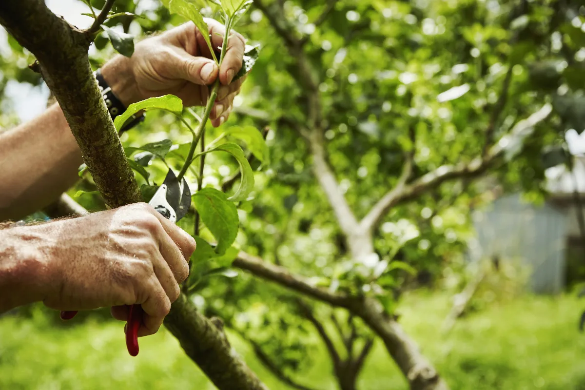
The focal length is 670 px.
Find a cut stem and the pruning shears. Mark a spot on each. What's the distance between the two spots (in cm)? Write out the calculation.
Cut stem: at (207, 108), depth: about 63.8 cm
Pruning shears: at (171, 211), depth: about 65.4 cm
Offset across the image: about 10.6 cm
Depth offset = 65.4 - 63.8 = 1.6 cm
Distance = sqrt(offset across the image^2 + depth offset^2) = sqrt(10.6^2 + 1.6^2) = 10.7 cm
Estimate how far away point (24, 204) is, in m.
0.866
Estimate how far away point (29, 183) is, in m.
0.856
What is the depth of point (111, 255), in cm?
55.3
